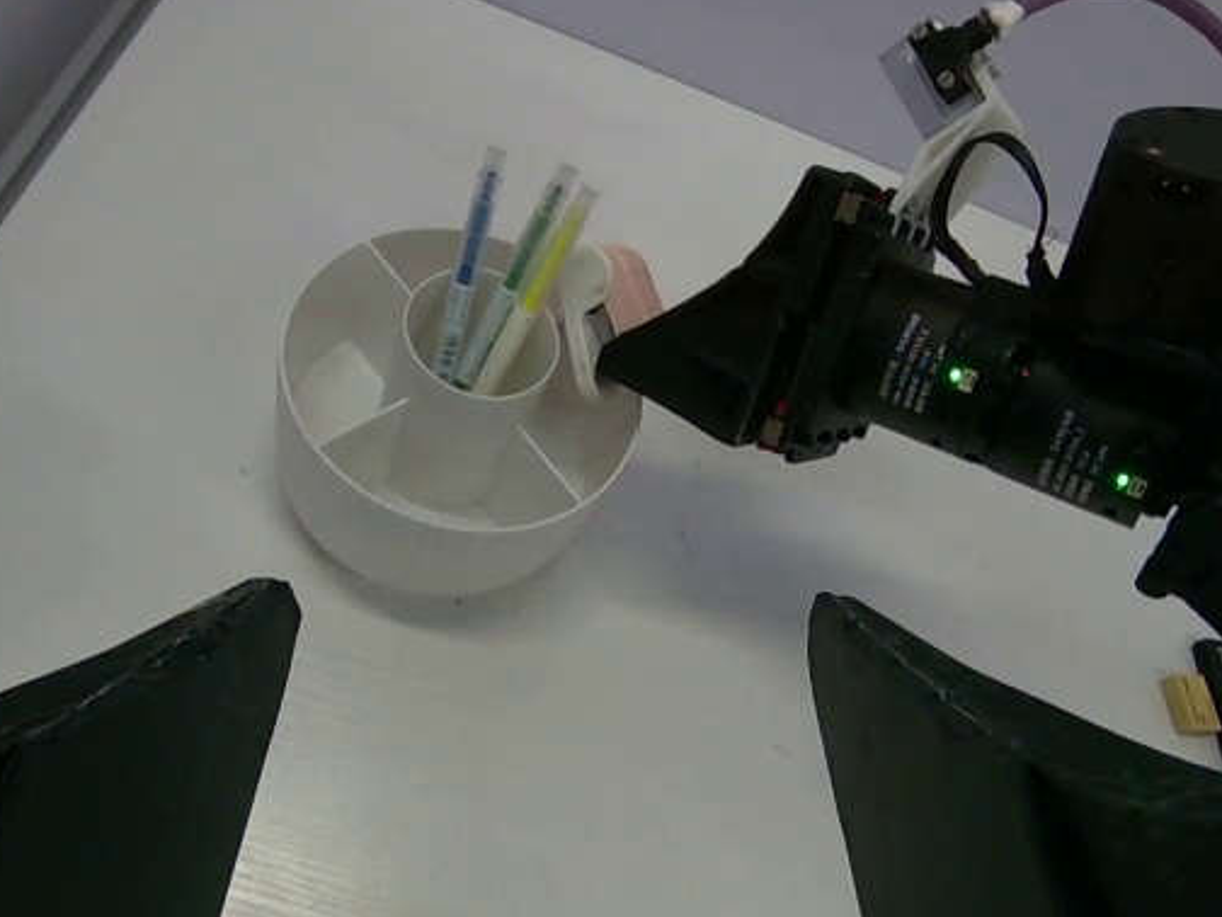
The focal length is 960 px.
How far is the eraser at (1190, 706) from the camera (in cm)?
51.8
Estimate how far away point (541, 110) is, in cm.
61.3
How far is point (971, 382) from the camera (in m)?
0.307
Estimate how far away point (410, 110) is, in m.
0.577
